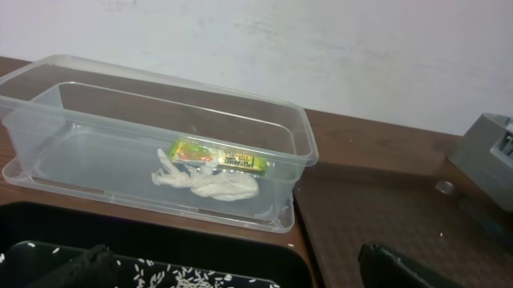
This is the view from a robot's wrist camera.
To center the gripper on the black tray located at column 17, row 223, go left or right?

Left.

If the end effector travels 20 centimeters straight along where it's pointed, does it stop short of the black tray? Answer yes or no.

No.

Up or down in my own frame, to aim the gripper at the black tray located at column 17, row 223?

Down.

